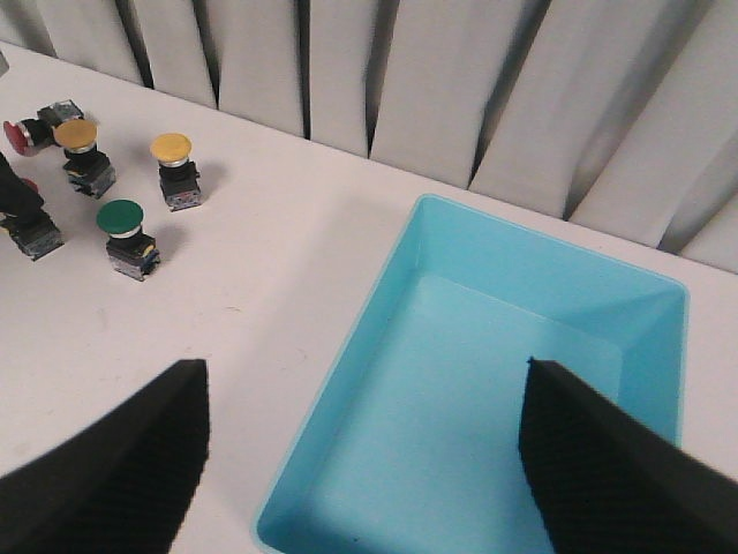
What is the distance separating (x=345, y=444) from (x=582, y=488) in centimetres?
39.6

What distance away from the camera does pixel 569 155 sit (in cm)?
59.7

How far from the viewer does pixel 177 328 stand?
52.4 centimetres

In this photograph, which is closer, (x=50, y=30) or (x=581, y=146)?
(x=581, y=146)

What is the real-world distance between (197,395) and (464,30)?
47.9 centimetres

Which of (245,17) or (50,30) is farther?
(50,30)

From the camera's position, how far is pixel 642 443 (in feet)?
0.271

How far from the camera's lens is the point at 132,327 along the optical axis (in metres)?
0.520

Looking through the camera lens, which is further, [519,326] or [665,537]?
[519,326]

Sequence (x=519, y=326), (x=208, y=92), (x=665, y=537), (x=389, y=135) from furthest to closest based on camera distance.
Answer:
(x=208, y=92), (x=389, y=135), (x=519, y=326), (x=665, y=537)

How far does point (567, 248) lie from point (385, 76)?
0.824 ft

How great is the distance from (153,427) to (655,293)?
49.5cm

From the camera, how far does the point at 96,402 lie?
0.476 metres

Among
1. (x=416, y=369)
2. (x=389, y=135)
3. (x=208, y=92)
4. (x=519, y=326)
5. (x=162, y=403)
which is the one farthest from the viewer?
(x=208, y=92)

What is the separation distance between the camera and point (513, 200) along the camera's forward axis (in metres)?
0.663

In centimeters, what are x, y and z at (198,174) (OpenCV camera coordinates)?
(-18.9, -10.1, 64.7)

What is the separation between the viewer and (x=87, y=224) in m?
0.586

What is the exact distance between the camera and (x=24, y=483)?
69 mm

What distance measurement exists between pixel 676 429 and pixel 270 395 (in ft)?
1.025

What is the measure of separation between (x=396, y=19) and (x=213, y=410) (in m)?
0.385

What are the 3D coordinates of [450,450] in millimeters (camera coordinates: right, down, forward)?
(71, 155, 473)

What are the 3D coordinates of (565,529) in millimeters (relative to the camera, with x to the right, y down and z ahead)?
(34, 45, 97)

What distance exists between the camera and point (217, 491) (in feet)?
1.449
